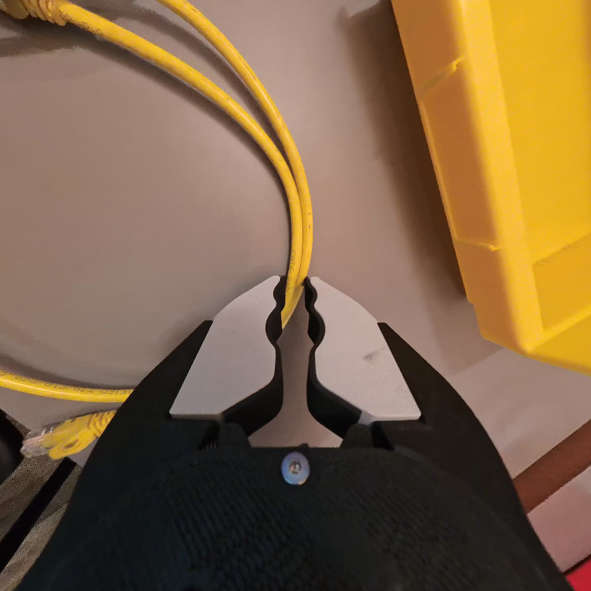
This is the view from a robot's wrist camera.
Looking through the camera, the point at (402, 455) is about 6 centimeters away.
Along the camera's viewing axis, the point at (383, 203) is 15 centimeters out.
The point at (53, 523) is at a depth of 93 centimeters.
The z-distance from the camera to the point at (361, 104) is 13 centimeters.
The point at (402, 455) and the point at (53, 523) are 152 centimeters apart.
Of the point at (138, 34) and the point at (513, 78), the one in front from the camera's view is the point at (138, 34).
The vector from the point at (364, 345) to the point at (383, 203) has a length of 10 centimeters.
